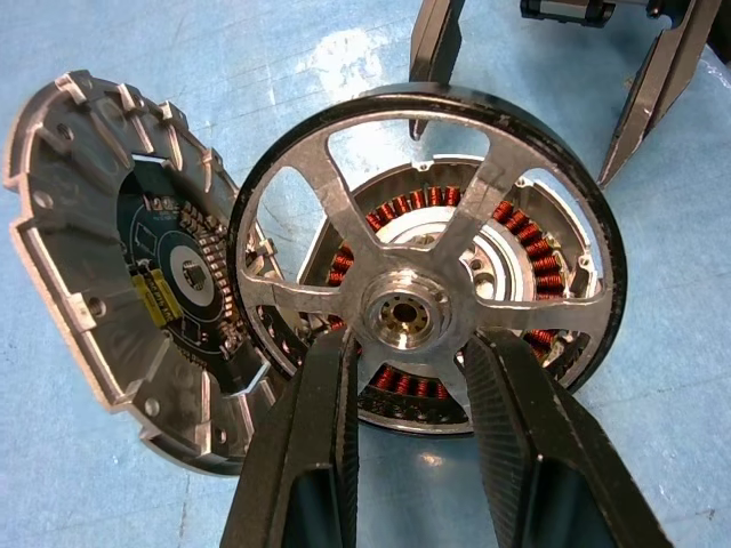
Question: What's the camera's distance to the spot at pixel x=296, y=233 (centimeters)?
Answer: 20.4 cm.

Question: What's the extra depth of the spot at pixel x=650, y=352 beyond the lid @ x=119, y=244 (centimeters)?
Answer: 4.5 cm.

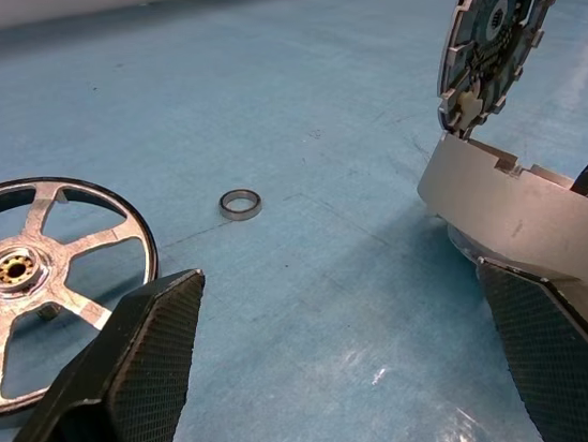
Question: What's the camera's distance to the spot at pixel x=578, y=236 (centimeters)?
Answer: 11.5 cm.

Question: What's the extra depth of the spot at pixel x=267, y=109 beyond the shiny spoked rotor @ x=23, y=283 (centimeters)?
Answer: 16.4 cm.

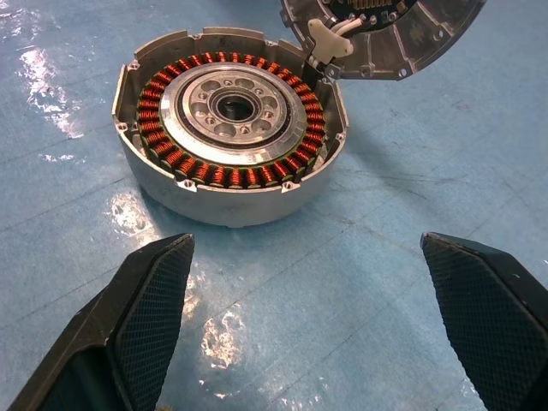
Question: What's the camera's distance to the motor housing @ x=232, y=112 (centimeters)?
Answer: 15.4 cm.

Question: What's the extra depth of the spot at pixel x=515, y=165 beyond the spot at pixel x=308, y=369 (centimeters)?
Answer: 6.4 cm.

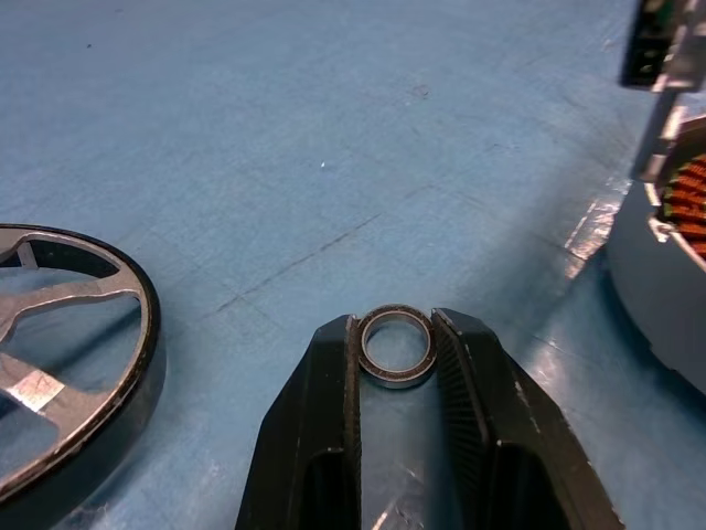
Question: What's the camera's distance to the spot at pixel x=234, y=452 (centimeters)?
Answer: 9.1 cm.

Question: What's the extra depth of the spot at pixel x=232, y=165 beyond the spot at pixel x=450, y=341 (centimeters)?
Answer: 6.9 cm.

